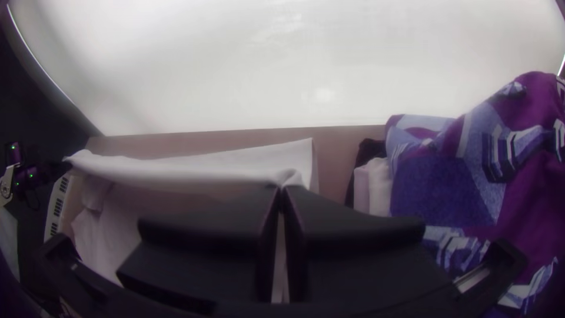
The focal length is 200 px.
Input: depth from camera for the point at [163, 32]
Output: 28.5 centimetres.
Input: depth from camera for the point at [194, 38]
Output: 29.6 centimetres.
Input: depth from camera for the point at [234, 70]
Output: 34.4 centimetres.
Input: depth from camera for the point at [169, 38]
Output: 29.7 centimetres.
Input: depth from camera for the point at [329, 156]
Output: 22.1 centimetres.
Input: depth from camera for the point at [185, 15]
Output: 25.7 centimetres.
